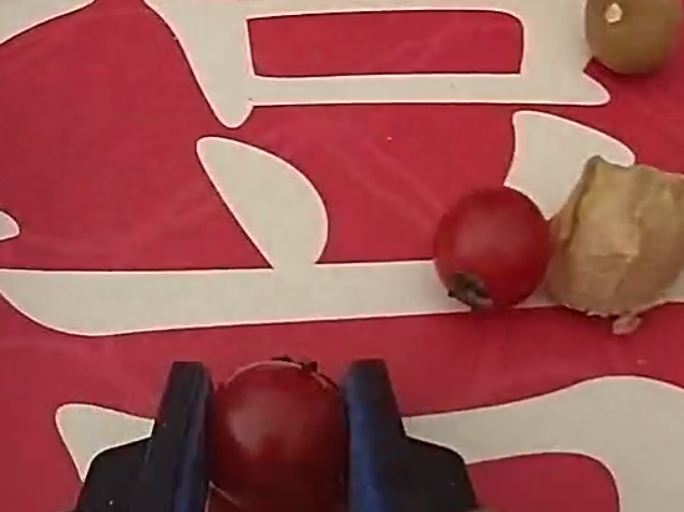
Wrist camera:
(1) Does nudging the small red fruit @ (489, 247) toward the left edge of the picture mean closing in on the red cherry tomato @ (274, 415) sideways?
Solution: yes
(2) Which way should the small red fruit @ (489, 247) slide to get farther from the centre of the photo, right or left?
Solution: right
